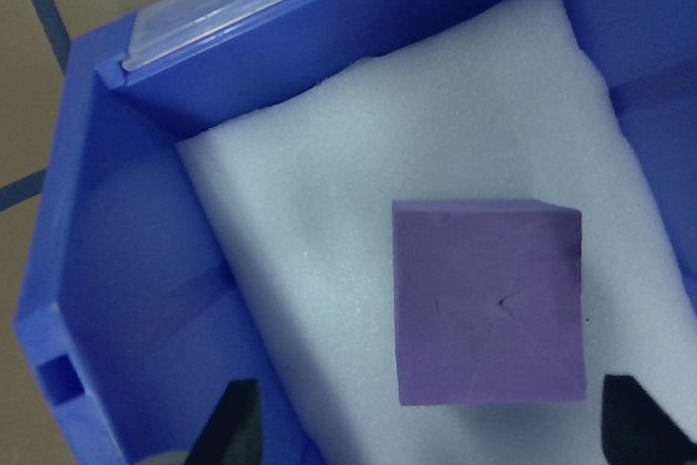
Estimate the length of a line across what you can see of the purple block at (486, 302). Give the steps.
Real size ≈ 5.6 cm
Edge pixels: (395, 304), (580, 300)
Size in pixels = √((580 − 395)² + (304 − 300)²) = 185 px
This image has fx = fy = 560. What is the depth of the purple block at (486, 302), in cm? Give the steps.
Distance = focal length × real size ÷ size in pixels = 560 × 5.6 ÷ 185 = 17.0 cm
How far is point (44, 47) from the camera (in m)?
0.26
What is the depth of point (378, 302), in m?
0.23
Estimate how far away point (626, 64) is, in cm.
20.4
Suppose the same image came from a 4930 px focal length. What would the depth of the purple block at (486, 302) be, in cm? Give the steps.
Distance = focal length × real size ÷ size in pixels = 4930 × 5.6 ÷ 185 = 149.2 cm
